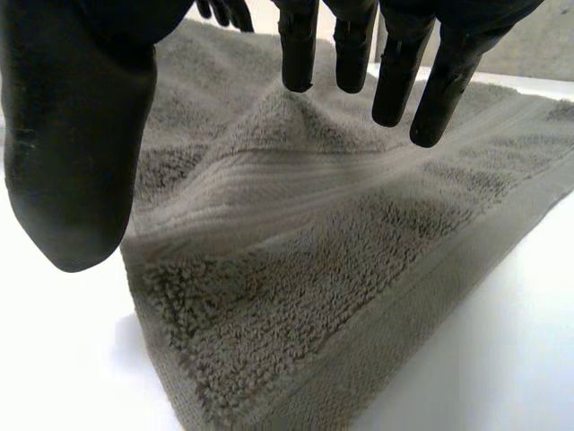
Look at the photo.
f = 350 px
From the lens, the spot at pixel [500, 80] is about 24 inches away.
